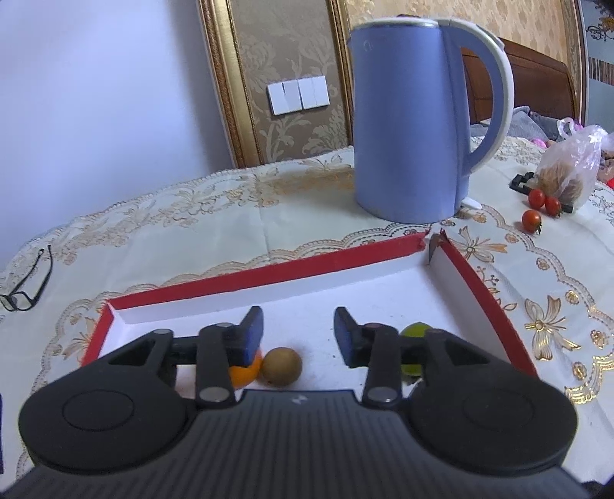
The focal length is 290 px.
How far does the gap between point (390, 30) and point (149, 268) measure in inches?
14.84

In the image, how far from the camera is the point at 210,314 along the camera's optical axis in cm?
23.9

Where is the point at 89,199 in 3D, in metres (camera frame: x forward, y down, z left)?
(0.715, -0.134, 0.657)

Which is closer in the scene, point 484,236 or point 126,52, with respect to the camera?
point 484,236

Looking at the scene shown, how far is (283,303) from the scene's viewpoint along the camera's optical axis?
239 millimetres

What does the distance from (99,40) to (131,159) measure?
1.310ft

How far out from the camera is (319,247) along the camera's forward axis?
303mm

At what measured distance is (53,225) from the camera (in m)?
0.69

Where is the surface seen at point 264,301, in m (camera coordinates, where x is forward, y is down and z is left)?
(0.242, 0.050, 0.029)

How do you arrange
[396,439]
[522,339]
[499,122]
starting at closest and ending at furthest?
[396,439]
[522,339]
[499,122]

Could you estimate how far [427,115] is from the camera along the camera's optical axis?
0.805 feet

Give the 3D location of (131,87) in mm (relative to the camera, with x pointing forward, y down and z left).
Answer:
(619, -439, 473)

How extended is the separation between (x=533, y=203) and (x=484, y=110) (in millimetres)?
868

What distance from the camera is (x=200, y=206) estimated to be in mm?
429

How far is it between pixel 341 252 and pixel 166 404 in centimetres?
19.5

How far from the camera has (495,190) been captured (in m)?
0.34

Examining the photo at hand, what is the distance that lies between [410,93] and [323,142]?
23.79 inches

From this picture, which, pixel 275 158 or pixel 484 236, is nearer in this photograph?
pixel 484 236

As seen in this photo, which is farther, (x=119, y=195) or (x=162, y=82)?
(x=119, y=195)

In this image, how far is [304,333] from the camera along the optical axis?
212 millimetres

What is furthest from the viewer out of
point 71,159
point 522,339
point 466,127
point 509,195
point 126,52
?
point 71,159

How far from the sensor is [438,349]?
7.5cm

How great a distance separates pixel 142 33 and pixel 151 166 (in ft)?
1.36
